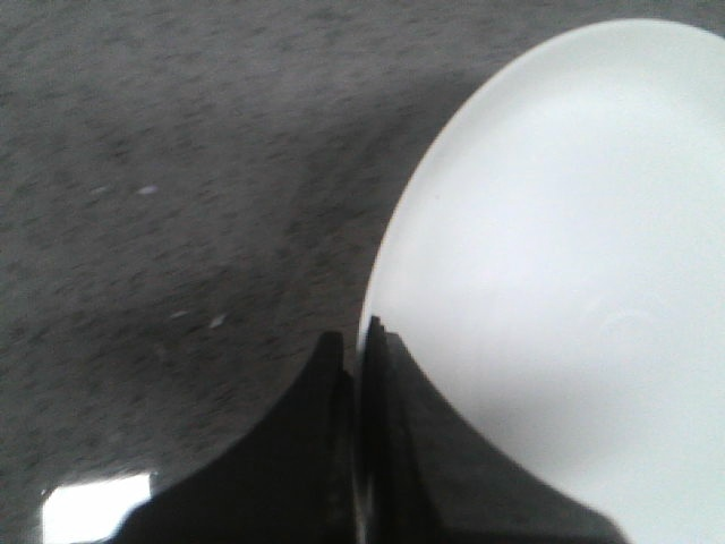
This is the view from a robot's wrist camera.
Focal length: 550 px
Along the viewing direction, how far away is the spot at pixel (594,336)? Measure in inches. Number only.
7.1
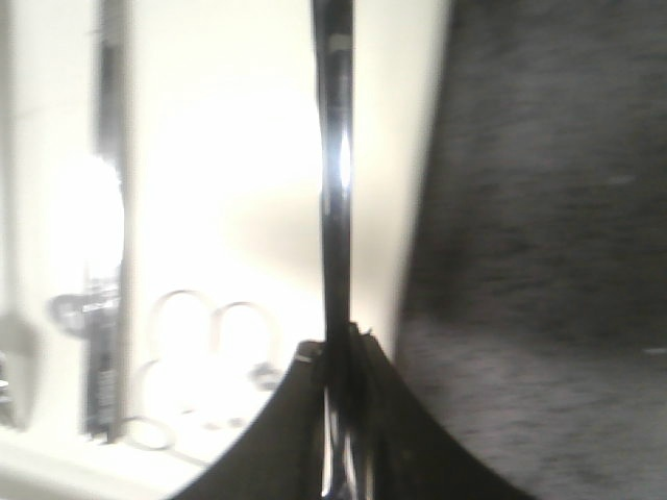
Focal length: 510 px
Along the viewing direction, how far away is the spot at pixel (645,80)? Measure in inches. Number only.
5.9
